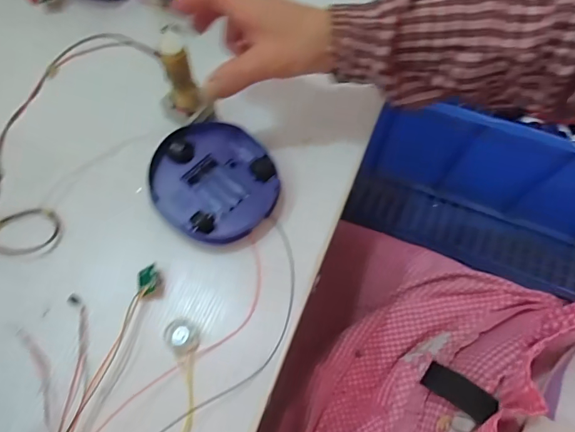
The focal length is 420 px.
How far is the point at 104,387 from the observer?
12.34 inches

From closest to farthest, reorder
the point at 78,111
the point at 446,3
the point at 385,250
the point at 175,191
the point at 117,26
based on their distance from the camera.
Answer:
1. the point at 446,3
2. the point at 175,191
3. the point at 78,111
4. the point at 117,26
5. the point at 385,250

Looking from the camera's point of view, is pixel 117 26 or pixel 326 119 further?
pixel 117 26

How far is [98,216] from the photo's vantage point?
370mm

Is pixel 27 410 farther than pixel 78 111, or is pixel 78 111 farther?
pixel 78 111

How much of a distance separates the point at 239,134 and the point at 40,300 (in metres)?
0.218

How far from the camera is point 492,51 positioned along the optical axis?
0.311m

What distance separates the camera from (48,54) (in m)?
0.456

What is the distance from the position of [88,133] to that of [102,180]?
7.0cm

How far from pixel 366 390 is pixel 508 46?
1.240 feet

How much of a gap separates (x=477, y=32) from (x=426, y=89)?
55 mm

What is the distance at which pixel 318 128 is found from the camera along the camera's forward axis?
0.419 m

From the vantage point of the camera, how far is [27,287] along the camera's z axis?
0.338 meters

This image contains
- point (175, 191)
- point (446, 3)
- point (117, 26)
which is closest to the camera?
point (446, 3)

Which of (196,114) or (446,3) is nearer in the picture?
(446,3)

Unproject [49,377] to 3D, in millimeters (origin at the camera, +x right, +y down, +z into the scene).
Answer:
(-182, 124, 313)

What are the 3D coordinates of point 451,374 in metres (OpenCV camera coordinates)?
(0.138, 0.133, 0.356)

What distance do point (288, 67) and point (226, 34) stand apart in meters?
0.078

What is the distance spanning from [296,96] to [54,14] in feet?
0.944

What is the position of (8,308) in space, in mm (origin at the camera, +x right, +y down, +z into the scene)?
(-227, 75, 333)

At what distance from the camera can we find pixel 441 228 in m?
0.778

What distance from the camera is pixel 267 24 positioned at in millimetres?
318

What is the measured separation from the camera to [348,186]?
1.290 feet
